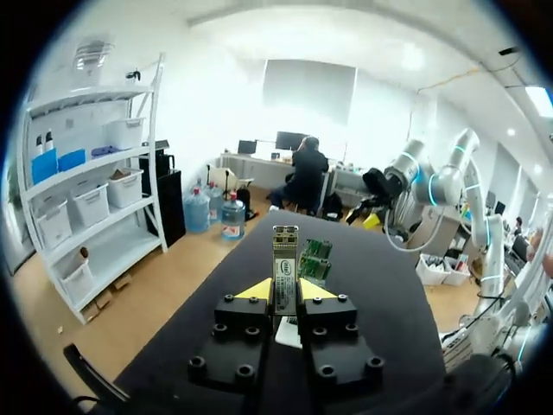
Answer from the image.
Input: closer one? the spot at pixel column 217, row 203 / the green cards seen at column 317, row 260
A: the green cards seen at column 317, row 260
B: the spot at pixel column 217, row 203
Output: A
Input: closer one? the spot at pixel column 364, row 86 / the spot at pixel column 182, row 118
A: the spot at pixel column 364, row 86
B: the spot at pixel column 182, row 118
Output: B
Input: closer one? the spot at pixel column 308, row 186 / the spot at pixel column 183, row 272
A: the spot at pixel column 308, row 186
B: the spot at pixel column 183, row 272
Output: B
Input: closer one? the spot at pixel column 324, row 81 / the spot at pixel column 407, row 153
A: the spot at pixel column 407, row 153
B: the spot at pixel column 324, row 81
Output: A
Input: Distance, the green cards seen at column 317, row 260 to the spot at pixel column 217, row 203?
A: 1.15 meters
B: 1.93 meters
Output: B
